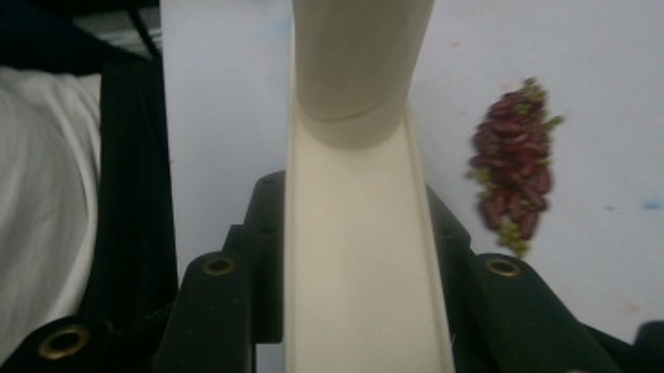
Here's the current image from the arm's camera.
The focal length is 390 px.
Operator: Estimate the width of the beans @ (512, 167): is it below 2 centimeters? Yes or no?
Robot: no
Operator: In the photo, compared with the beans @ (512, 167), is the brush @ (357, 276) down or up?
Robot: down
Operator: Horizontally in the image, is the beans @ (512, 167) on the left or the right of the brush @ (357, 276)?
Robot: right
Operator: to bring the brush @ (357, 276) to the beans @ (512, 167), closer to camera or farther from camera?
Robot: farther
